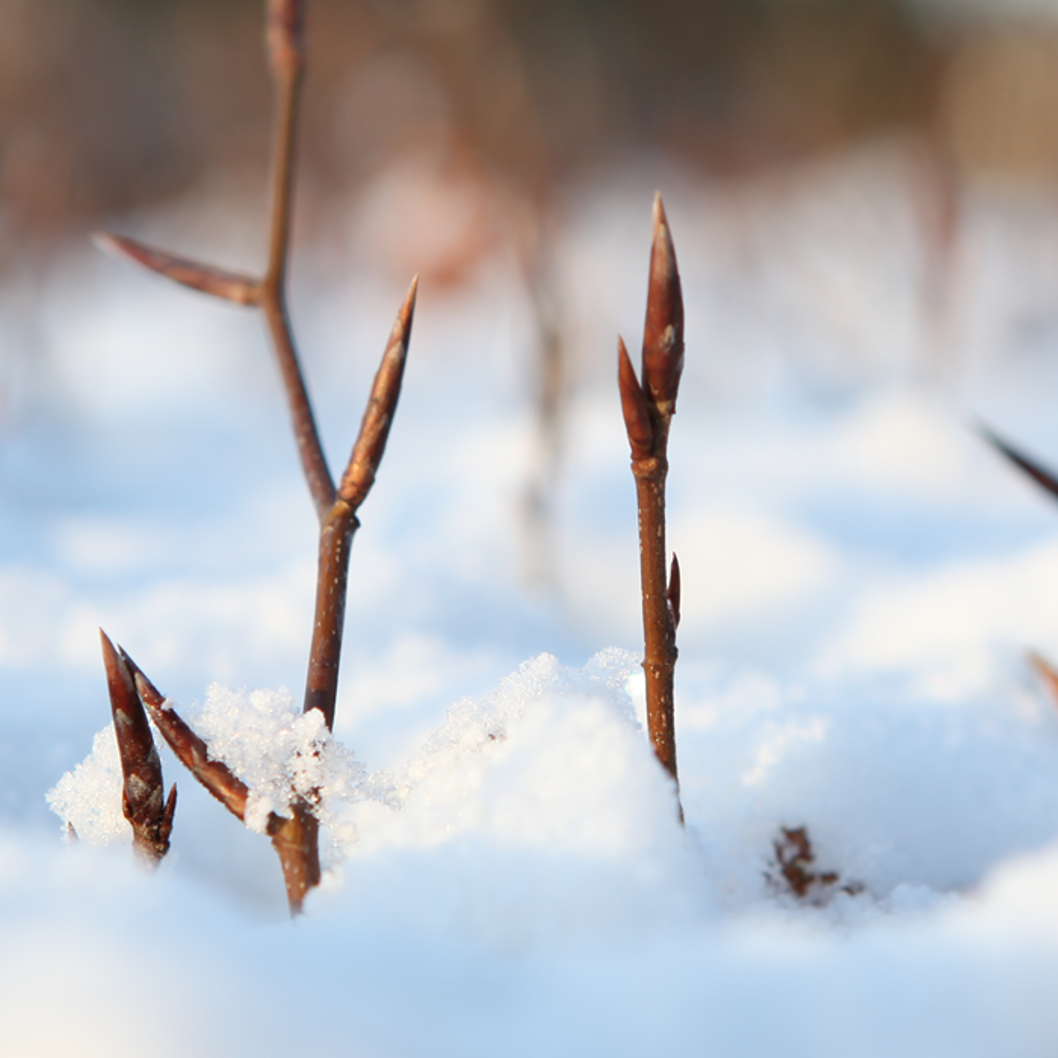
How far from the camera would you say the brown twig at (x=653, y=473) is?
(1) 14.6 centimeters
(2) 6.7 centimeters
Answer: (1) 14.6 centimeters
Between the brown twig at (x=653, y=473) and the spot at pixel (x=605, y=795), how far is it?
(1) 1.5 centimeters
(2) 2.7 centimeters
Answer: (2) 2.7 centimeters
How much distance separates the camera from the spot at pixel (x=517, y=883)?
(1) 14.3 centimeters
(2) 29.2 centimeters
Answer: (1) 14.3 centimeters
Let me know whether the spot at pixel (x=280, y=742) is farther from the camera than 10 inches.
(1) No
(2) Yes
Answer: (1) No
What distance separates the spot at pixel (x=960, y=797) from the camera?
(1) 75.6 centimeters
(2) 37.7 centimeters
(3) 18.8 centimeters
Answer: (3) 18.8 centimeters
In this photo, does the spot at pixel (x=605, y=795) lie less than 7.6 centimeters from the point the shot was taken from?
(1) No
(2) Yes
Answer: (1) No
